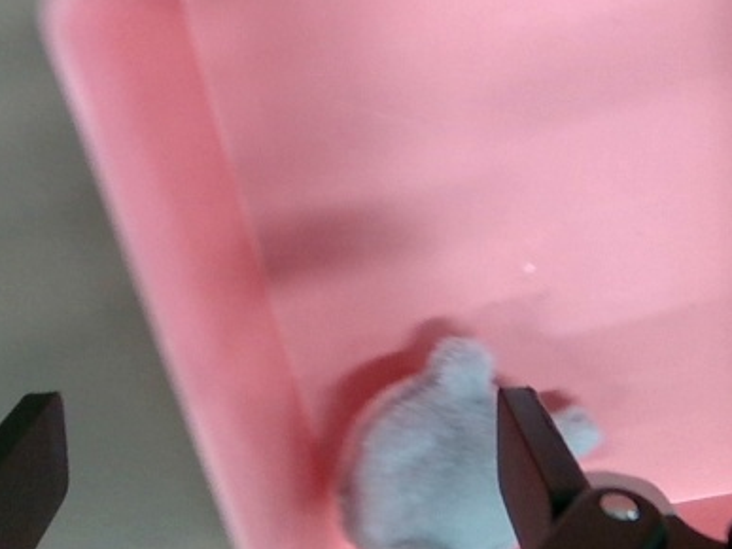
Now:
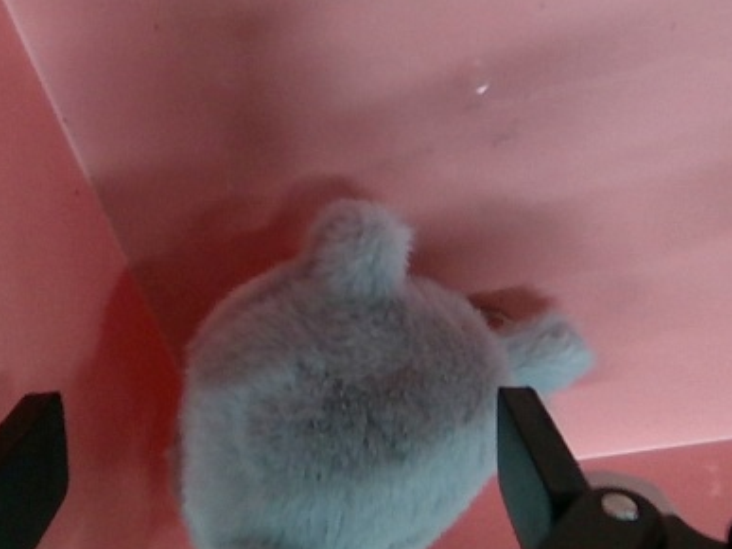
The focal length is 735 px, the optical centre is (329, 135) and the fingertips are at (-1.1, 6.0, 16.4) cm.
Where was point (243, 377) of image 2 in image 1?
[402, 445]
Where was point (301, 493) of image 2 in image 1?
[444, 511]
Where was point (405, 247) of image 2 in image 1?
[491, 365]
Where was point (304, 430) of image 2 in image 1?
[444, 474]
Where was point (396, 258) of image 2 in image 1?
[487, 372]
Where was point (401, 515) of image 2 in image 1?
[498, 525]
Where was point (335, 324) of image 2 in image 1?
[455, 412]
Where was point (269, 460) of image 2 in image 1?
[424, 493]
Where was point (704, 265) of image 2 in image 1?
[667, 377]
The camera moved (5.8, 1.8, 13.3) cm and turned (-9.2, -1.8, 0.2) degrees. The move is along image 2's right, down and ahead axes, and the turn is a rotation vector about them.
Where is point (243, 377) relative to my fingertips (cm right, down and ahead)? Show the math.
In image 1: (402, 445)
Lens distortion: small
With the camera's turn undone = (402, 445) rotated by (9.2, 1.8, -0.2) degrees = (422, 314)
Shift in x = 422 − 243 = 179 px
Pixels from centre = 422 − 329 = 93 px
Depth = (focal length × move right − pixels from centre × move ahead) ÷ shift = (735 × 5.8 − 93 × 13.3) ÷ 179 = (4263 − 1236.9) ÷ 179 = 3026.1 ÷ 179 = 16.9 cm
Right of the camera = (x − centre x) × depth ÷ focal length = (243 − 329) × 16.9 ÷ 735 = -2.0 cm
Down from the camera = (y − centre y) × depth ÷ focal length = (377 − 135) × 16.9 ÷ 735 = 5.6 cm
Offset = (right, down, depth) − fingertips = (-2.0, 5.6, 16.9) − (-1.1, 6.0, 16.4) = (-0.9, -0.4, 0.5) cm
Between the fingers? maybe
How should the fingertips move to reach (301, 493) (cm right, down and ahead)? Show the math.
In image 1: (444, 511)
Lens distortion: small
With the camera's turn undone = (444, 511) rotated by (9.2, 1.8, -0.2) degrees = (461, 373)
Shift in x = 461 − 301 = 160 px
Pixels from centre = 461 − 329 = 132 px
Depth = (focal length × move right − pixels from centre × move ahead) ÷ shift = (735 × 5.8 − 132 × 13.3) ÷ 160 = (4263 − 1755.6) ÷ 160 = 2507.4 ÷ 160 = 15.7 cm
Right of the camera = (x − centre x) × depth ÷ focal length = (301 − 329) × 15.7 ÷ 735 = -0.6 cm
Down from the camera = (y − centre y) × depth ÷ focal length = (493 − 135) × 15.7 ÷ 735 = 7.6 cm
Offset = (right, down, depth) − fingertips = (-0.6, 7.6, 15.7) − (-1.1, 6.0, 16.4) = (0.5, 1.6, -0.7) cm
Between the fingers? maybe
